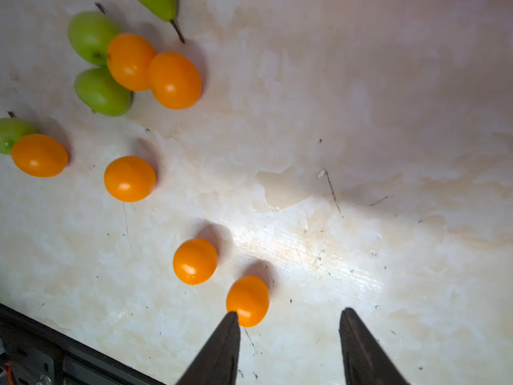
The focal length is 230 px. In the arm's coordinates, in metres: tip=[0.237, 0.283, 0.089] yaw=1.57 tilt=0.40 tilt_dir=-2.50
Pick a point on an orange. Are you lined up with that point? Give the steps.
Orange: pixel (247, 300)
Going straight down, the gripper lands at: (314, 248)
Gap right in the image ≈ -0.044 m
Gap up in the image ≈ -0.031 m
Image right, in the arm's axes = (cos(yaw), sin(yaw)) = (cos(1.57), sin(1.57)) = (0.001, 1.000)
Image up, in the arm's axes = (-sin(yaw), cos(yaw)) = (-1.000, 0.001)
Move = gap right · image right + gap up · image up = -0.044 · (0.001, 1.000) + (-0.031) · (-1.000, 0.001) = (0.031, -0.044) m
Goal = tip + move = (0.237, 0.283) + (0.031, -0.044) = (0.268, 0.239) m
Distance to move = √(0.031² + (-0.044)²) = 0.054 m
Lined up (within 0.02 m)? 0.054 ≥ 0.02, so no
